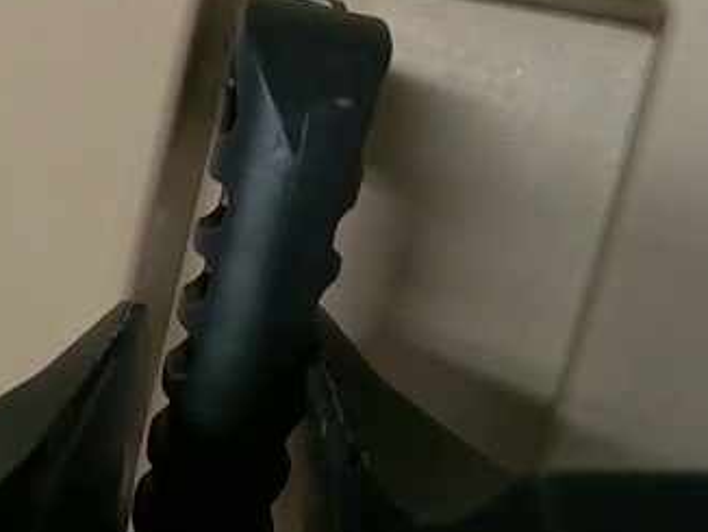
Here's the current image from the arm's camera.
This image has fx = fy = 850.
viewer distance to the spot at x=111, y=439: 0.110 meters
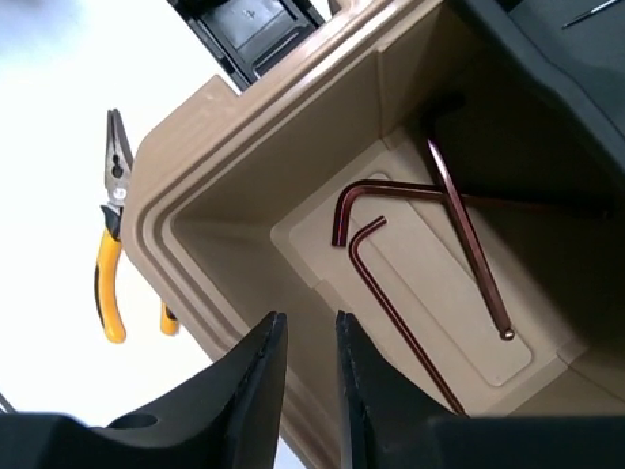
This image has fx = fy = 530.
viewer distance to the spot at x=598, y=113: 0.183 meters
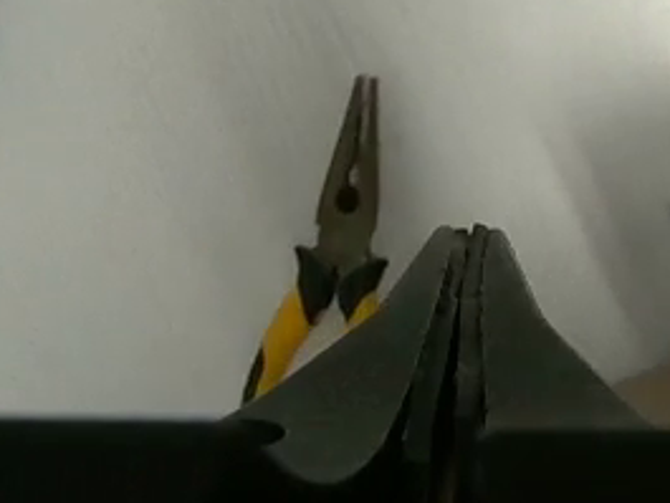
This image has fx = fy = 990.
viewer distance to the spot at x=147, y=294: 0.400 meters
